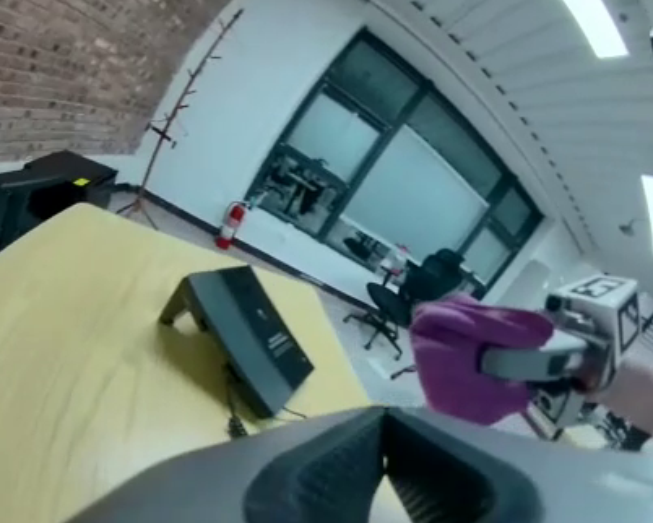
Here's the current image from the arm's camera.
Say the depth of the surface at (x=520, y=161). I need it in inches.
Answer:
It's roughly 89.5 inches from the lens.
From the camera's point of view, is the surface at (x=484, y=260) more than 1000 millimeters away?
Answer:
Yes
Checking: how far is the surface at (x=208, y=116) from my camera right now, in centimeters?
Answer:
That's 202.6 centimeters.
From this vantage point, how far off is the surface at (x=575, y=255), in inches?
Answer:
Looks like 108.4 inches.
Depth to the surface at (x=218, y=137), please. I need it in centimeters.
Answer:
210.6 centimeters, roughly.
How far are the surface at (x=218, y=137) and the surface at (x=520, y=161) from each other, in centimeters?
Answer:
Roughly 323.1 centimeters in a straight line.
